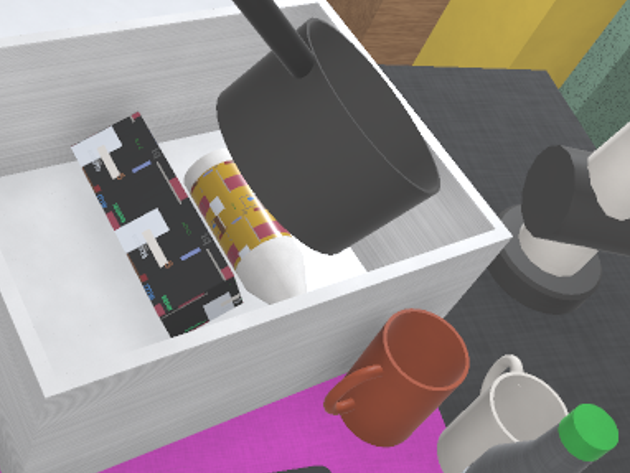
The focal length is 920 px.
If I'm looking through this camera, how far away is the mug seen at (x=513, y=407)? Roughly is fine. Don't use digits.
Eighty-one centimetres
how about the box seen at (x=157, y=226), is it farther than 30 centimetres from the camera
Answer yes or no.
Yes
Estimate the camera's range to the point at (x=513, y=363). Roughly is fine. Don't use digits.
Eighty centimetres
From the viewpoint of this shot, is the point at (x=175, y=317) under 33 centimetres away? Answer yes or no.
No
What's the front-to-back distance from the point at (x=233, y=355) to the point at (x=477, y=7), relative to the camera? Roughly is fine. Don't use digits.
One hundred twenty-eight centimetres
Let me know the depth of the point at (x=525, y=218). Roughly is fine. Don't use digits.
Ninety-three centimetres
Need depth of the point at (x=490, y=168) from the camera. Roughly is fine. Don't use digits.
One hundred seven centimetres
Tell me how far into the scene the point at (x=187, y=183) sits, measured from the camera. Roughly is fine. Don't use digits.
Eighty-six centimetres
